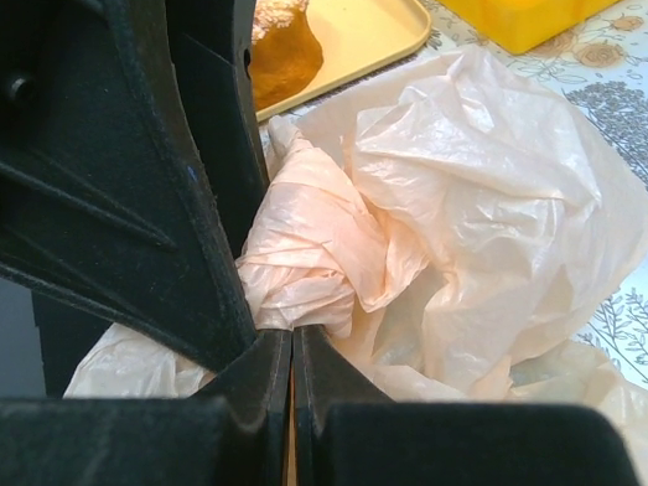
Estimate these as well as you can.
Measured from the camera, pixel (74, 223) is 11 cm away.
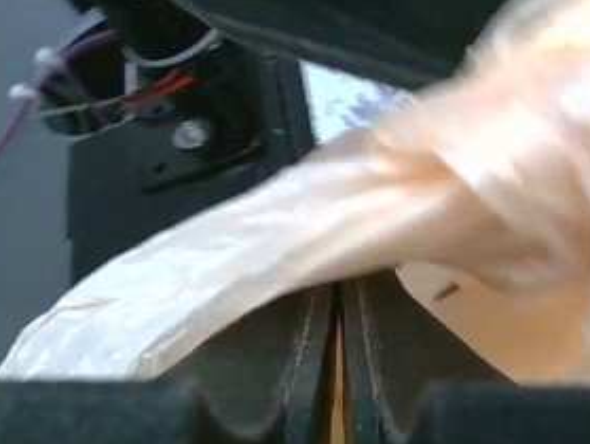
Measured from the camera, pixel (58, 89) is 49 cm away.
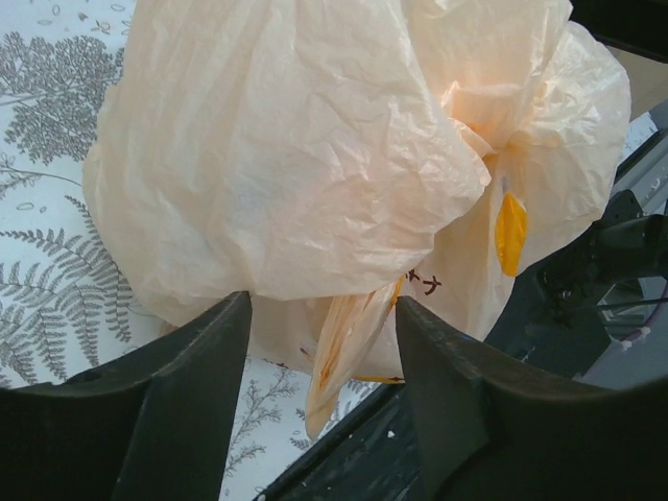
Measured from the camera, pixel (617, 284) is 45 cm away.
